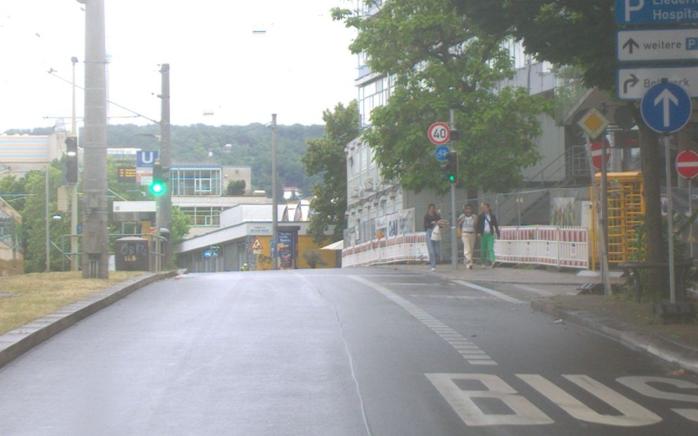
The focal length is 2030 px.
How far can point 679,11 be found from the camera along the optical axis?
2699 centimetres

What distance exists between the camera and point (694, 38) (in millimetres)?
26957

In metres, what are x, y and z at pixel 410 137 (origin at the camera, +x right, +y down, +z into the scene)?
(2.10, -2.75, 69.62)

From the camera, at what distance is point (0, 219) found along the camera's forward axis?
6636cm

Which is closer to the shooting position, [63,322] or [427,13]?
[63,322]

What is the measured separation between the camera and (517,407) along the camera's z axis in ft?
45.7

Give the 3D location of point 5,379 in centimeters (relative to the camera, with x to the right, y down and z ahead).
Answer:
(-266, 125, 1566)

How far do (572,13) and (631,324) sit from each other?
7.25 m

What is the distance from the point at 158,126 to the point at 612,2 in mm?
34543

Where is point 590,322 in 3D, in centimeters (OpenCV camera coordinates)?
(280, 121, 2380)

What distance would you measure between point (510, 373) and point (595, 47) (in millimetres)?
13363

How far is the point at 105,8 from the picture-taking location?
123 ft

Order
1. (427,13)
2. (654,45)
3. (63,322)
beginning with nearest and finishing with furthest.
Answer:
(63,322)
(654,45)
(427,13)

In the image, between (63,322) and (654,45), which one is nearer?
(63,322)

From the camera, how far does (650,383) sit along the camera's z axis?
15958mm

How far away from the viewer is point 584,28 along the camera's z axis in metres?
29.2

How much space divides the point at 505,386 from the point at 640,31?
12.5m

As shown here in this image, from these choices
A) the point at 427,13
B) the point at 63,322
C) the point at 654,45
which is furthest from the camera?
the point at 427,13

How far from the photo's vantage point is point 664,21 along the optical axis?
1208 inches

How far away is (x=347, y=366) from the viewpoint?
16959mm

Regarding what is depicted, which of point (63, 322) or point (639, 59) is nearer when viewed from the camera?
point (63, 322)

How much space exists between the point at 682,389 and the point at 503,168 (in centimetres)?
5243

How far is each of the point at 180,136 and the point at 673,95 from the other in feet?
140
